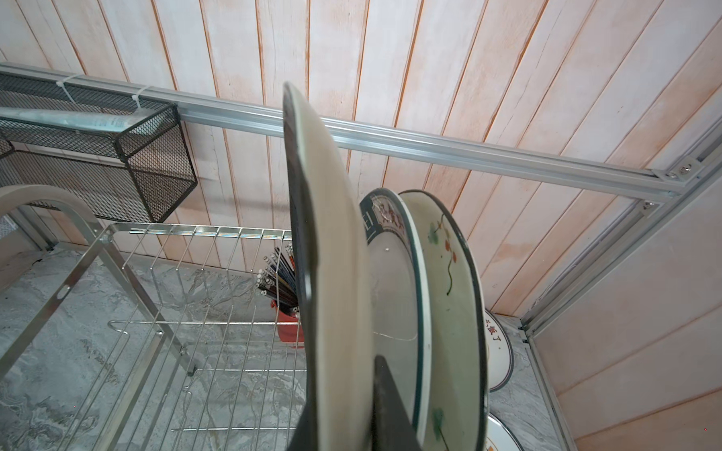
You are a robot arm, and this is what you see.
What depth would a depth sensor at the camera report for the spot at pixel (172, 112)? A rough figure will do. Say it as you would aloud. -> thirty-seven centimetres
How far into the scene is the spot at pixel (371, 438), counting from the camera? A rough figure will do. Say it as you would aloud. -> seven centimetres
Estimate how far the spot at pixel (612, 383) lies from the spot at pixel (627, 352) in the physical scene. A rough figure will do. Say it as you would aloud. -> six centimetres
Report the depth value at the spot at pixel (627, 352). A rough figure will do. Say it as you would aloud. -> forty-eight centimetres
